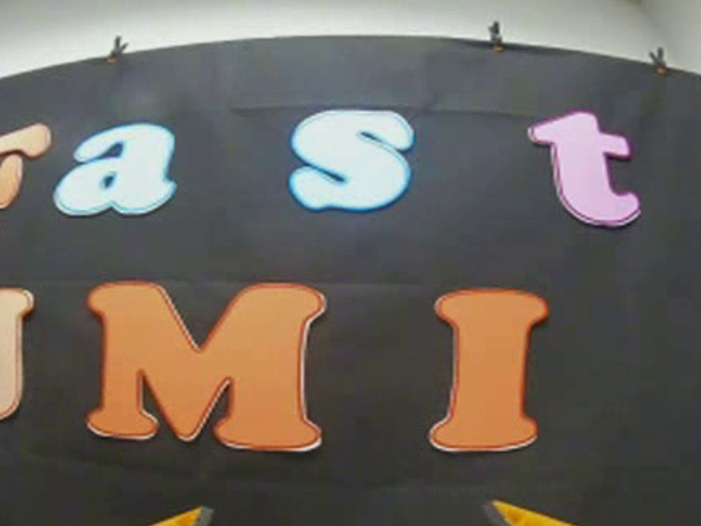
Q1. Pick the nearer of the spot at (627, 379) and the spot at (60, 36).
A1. The spot at (627, 379) is in front.

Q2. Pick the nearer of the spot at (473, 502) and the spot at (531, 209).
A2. The spot at (473, 502) is in front.

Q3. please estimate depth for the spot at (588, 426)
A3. Approximately 70.8 cm.

